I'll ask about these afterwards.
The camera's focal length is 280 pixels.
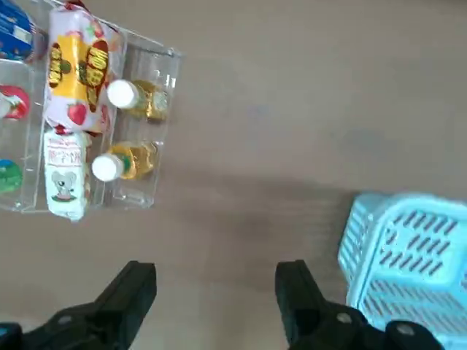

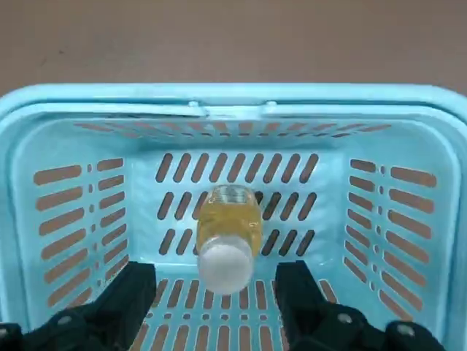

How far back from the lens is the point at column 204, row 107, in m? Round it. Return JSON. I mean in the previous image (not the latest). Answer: {"value_m": 0.56}
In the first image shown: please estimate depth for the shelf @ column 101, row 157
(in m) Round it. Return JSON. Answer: {"value_m": 0.42}
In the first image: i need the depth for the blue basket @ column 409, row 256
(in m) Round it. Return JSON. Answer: {"value_m": 0.60}
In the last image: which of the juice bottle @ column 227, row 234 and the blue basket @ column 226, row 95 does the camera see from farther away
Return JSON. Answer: {"value": "juice bottle"}
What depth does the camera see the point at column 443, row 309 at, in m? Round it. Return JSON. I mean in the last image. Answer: {"value_m": 0.19}
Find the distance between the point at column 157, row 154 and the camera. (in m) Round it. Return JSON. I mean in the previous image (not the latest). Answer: {"value_m": 0.58}
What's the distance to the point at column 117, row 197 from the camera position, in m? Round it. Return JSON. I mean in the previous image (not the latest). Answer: {"value_m": 0.60}
